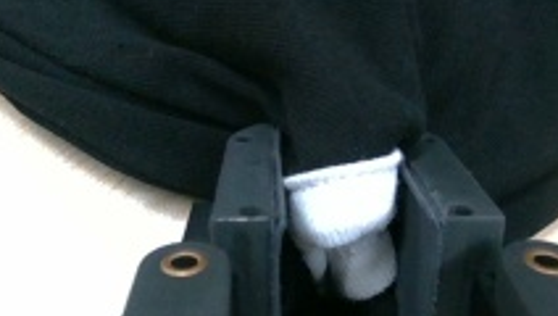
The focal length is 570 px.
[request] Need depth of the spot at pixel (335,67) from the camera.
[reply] 11.9 centimetres
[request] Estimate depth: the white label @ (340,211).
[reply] 9.5 centimetres
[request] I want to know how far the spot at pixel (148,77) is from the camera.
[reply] 12.9 centimetres
